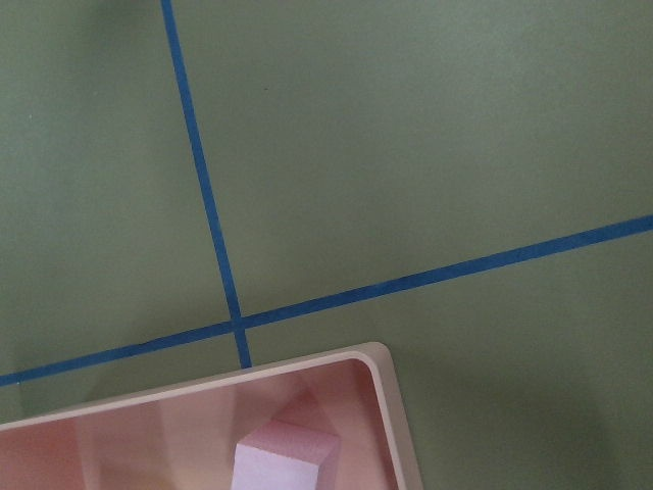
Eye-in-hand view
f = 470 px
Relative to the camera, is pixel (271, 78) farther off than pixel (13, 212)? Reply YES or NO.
NO
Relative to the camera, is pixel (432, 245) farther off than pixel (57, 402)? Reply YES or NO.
NO
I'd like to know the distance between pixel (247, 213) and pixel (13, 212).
278 millimeters
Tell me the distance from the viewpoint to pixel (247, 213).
436 millimeters
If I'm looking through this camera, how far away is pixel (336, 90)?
420 millimeters
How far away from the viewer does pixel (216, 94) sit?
453 millimeters
